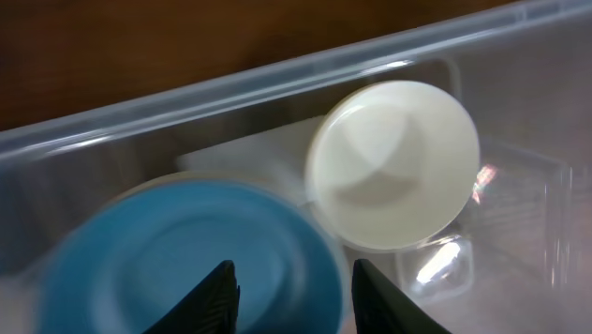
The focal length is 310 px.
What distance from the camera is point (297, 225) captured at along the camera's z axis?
22.4 centimetres

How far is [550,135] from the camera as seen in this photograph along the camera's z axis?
0.930 feet

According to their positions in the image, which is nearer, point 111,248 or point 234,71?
point 111,248

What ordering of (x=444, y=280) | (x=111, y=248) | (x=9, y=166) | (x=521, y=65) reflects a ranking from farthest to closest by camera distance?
(x=444, y=280)
(x=521, y=65)
(x=9, y=166)
(x=111, y=248)

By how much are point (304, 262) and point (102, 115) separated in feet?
0.647

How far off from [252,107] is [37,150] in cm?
17.2

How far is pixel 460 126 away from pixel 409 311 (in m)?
0.181

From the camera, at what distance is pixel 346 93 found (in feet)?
0.828

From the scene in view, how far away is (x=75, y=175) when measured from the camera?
247 mm

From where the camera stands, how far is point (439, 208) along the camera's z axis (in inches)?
9.07

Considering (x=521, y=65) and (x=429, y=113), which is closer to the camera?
(x=429, y=113)

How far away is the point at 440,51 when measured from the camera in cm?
25.3

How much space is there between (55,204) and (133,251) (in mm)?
86

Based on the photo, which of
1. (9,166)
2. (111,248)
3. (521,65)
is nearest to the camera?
(111,248)

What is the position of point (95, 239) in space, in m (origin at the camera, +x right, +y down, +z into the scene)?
(-0.127, 0.046, 0.192)

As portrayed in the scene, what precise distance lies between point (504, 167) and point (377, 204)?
0.458ft

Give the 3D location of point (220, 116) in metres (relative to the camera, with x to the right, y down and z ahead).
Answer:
(-0.061, -0.040, 0.246)

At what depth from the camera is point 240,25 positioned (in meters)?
0.232

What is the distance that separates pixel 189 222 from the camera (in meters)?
0.232

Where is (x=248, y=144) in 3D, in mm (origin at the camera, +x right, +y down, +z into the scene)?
(-39, -19, 253)

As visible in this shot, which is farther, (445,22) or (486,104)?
(486,104)

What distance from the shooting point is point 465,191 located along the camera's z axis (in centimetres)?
21.9

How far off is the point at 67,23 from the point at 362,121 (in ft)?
0.752
